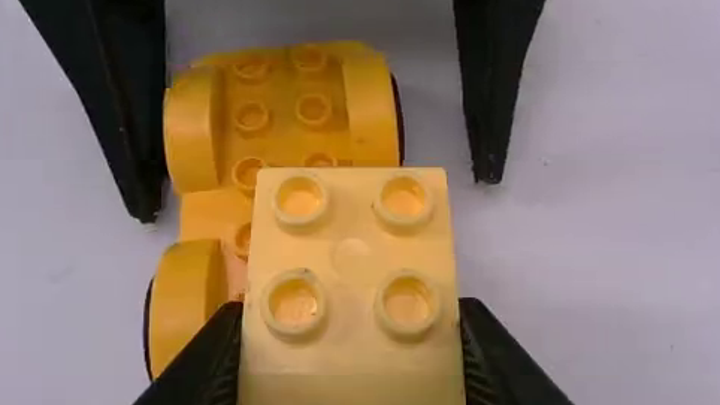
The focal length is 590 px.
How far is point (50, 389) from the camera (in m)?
0.138
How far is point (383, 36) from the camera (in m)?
0.189
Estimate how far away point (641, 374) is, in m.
0.137
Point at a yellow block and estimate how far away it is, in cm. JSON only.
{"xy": [350, 351], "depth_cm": 8.2}
